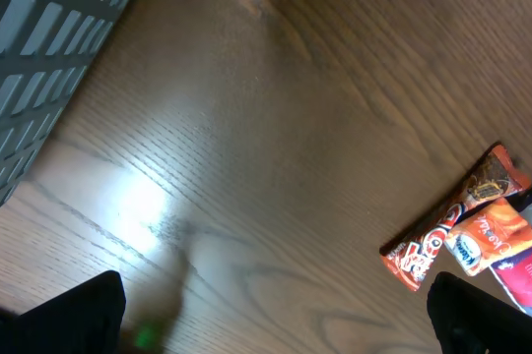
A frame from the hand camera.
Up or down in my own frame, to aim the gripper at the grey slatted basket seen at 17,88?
Move the gripper up.

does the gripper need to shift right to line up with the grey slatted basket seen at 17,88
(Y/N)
N

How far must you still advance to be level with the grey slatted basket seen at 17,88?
That'd be 8.3 cm.

